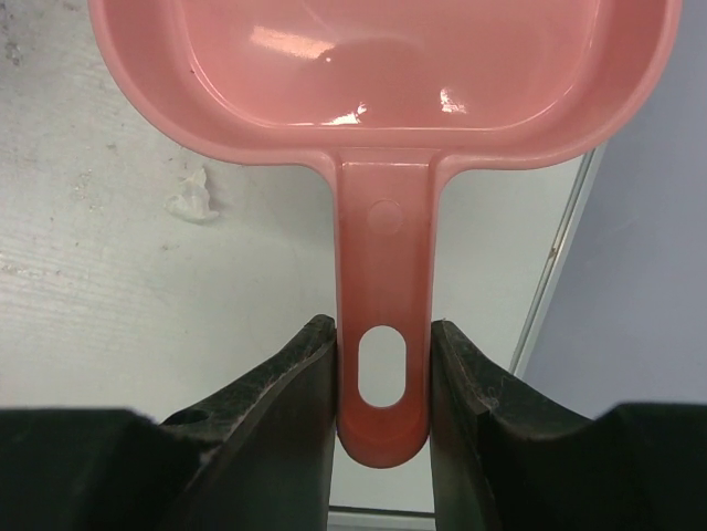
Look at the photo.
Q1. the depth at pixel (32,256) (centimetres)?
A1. 26.7

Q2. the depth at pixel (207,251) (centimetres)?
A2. 29.3

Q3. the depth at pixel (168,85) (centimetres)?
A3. 12.4

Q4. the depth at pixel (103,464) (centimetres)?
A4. 3.6

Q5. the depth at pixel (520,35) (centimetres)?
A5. 12.4

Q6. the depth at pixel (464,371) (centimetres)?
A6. 9.3

